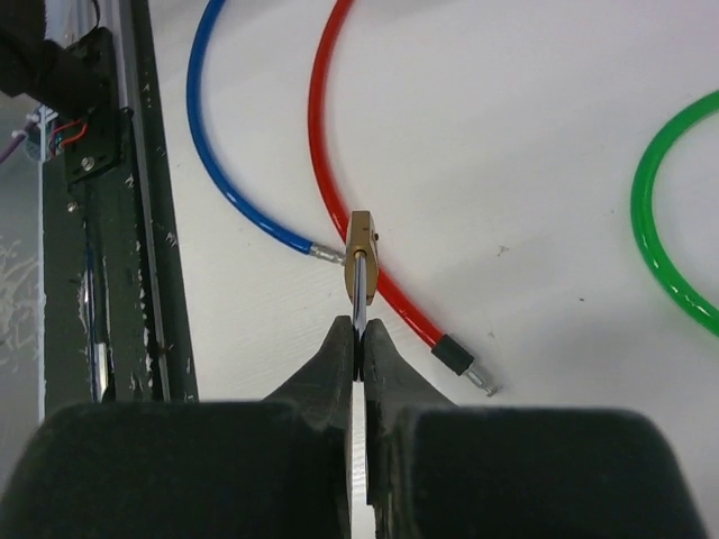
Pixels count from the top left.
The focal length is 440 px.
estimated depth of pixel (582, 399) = 0.273 m
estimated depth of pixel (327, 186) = 0.361 m
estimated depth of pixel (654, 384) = 0.263 m
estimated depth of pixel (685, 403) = 0.256 m
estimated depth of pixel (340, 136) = 0.381 m
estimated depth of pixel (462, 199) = 0.331 m
